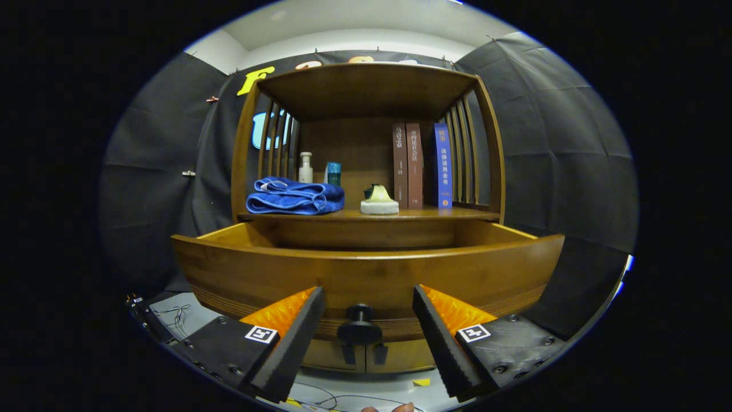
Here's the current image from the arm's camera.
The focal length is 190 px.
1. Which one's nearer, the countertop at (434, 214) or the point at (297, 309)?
The point at (297, 309).
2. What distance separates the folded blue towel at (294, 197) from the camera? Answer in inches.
Around 12.6 in.
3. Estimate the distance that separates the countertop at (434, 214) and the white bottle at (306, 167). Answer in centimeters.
Around 38.9 cm.
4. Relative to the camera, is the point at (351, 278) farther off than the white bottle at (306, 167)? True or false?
False.
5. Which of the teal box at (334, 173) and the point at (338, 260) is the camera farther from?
The teal box at (334, 173).
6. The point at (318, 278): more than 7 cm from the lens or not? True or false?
True.
